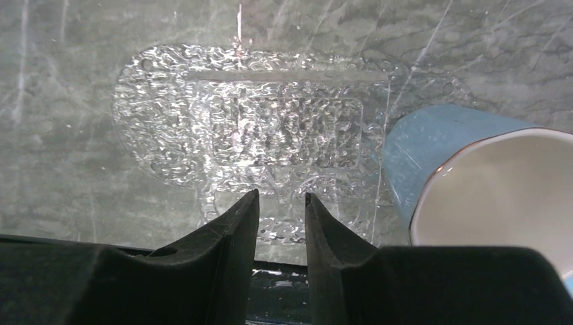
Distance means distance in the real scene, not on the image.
pixel (148, 58) to pixel (38, 55) dist:
0.091 m
pixel (143, 156) vs pixel (475, 177) closest:
pixel (475, 177)
3D distance between pixel (533, 62) and pixel (475, 177):
0.092 m
spatial distance pixel (34, 159) to pixel (134, 147):
0.099 m
